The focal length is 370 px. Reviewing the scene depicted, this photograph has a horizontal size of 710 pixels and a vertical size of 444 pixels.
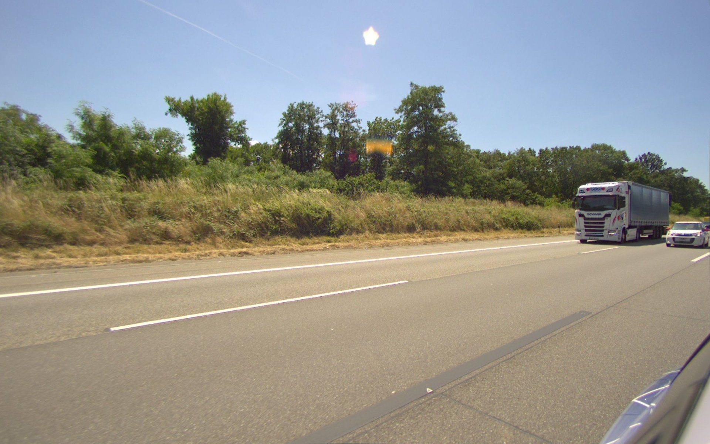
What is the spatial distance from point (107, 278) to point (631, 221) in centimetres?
2836

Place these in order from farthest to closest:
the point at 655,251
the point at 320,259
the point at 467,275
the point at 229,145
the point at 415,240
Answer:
the point at 229,145, the point at 415,240, the point at 655,251, the point at 320,259, the point at 467,275

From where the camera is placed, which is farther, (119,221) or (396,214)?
(396,214)

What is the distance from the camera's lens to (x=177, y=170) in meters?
24.5

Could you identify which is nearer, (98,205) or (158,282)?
(158,282)

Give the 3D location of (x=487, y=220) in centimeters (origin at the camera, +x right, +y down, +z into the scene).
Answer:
(1104, 24, 2962)

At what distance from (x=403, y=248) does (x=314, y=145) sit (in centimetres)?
6110

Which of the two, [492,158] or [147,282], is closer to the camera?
[147,282]

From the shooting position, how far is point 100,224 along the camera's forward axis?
1347 centimetres

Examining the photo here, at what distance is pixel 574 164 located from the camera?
7405 centimetres

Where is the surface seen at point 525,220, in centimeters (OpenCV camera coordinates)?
(1600, 27, 3356)

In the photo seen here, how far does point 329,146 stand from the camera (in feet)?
218

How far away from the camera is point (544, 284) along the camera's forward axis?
8206 millimetres

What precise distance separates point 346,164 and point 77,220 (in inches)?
2155

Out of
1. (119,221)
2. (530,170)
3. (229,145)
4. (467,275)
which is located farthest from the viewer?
(530,170)

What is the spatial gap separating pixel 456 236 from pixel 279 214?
40.1 ft

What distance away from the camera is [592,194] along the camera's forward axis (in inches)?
935

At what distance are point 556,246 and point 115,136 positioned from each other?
83.7ft

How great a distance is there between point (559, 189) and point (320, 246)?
6616cm

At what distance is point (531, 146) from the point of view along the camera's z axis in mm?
74894

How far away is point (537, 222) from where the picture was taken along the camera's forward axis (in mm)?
35334

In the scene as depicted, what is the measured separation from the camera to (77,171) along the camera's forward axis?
18267 mm

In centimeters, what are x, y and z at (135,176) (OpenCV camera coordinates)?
(-1450, -267, 2484)
